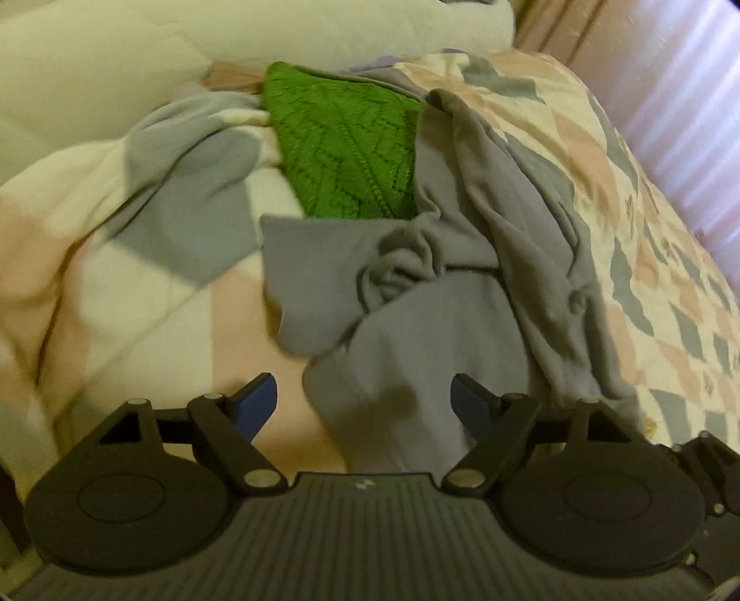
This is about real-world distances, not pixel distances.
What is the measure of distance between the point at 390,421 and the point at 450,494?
0.130 metres

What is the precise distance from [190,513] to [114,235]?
0.628 feet

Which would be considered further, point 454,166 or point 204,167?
point 454,166

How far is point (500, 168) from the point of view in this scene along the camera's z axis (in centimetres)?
24.3

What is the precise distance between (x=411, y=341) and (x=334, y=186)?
4.96 inches

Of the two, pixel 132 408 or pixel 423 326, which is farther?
pixel 423 326

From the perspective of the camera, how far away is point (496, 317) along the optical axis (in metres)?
0.229

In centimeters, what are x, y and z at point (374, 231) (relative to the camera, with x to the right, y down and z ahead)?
(0.3, -4.7, 23.4)

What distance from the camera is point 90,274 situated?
158 mm

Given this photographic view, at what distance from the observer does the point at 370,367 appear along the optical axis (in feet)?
0.622

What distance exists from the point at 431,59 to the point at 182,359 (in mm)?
512

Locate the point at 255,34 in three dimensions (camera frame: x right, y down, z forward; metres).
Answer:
(-0.141, -0.329, 0.321)

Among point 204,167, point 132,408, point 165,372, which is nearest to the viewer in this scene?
point 132,408

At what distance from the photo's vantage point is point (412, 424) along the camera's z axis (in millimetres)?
183

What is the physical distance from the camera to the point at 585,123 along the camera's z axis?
43.6cm

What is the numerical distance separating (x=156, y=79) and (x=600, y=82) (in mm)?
1787

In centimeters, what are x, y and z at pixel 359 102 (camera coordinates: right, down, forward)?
(-0.9, -17.9, 28.1)

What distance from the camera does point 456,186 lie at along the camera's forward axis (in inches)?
9.65

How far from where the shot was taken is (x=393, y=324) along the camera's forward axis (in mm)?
202

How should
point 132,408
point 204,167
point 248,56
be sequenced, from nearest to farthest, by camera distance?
point 132,408
point 204,167
point 248,56

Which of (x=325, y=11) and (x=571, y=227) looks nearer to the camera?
(x=571, y=227)

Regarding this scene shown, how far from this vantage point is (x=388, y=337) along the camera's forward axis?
0.647 feet

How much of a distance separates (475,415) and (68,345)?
0.742ft
